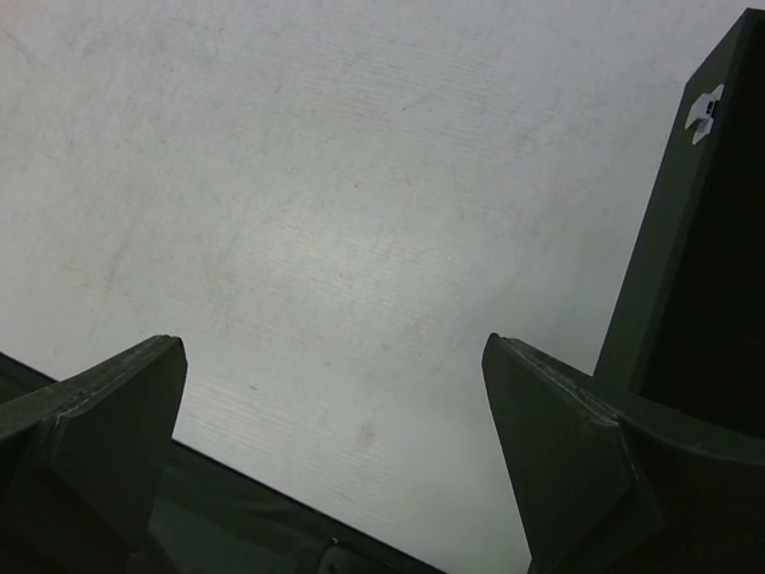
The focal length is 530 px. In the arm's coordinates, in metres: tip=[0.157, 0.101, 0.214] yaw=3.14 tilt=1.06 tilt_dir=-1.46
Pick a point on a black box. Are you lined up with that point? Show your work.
Black box: pixel (698, 222)
Spot straight below the gripper: (389, 358)
Error right in the picture ≈ 0.169 m
Error up in the picture ≈ 0.068 m
Picture right, in the arm's axes = (cos(yaw), sin(yaw)) = (cos(3.14), sin(3.14)) = (-1.000, 0.002)
Picture up, in the arm's axes = (-sin(yaw), cos(yaw)) = (-0.002, -1.000)
Move = error right × picture right + error up × picture up = 0.169 × (-1.000, 0.002) + 0.068 × (-0.002, -1.000) = (-0.169, -0.068) m
New position = tip + move = (0.157, 0.101) + (-0.169, -0.068) = (-0.012, 0.033) m
Length of the move = √((-0.169)² + (-0.068)²) = 0.182 m
Lined up (within 0.02 m)? 0.182 ≥ 0.02, so no
